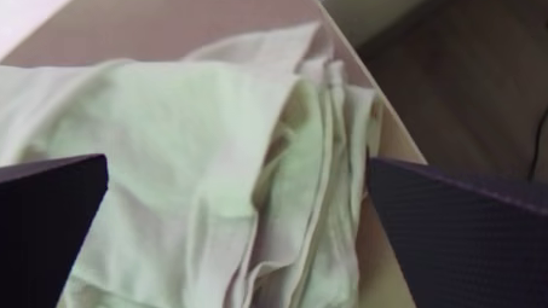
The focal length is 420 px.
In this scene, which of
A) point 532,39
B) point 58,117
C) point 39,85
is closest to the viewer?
point 58,117

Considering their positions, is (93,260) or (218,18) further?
(218,18)

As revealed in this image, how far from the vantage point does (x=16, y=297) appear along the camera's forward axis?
66 millimetres

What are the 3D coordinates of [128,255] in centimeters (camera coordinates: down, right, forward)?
(5.6, -7.3, 20.5)

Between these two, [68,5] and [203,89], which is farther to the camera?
[68,5]

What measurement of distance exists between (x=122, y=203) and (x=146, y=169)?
0.024 meters

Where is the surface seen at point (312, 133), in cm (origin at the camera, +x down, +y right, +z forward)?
(-0.8, 1.6, 17.4)

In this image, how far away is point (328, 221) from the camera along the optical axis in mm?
181

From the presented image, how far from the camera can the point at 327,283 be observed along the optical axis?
0.595ft

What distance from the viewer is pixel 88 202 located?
0.313 ft

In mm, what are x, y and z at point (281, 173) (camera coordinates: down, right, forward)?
(8, 3, 177)

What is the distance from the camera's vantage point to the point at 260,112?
0.167m

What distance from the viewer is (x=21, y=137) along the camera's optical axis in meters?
0.203

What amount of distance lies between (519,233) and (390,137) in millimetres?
160

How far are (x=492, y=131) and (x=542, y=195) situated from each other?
3.495ft

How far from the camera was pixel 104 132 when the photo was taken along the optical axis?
7.90 inches

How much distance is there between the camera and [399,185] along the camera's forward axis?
96mm

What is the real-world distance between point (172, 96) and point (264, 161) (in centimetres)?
5.4

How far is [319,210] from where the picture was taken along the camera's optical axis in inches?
6.86

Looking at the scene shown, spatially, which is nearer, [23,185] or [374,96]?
[23,185]

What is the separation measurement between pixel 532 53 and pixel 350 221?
1.064 m

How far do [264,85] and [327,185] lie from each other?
0.162ft

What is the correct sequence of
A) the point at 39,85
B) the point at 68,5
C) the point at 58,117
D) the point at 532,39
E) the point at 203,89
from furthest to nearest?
the point at 532,39 > the point at 68,5 > the point at 39,85 > the point at 58,117 > the point at 203,89
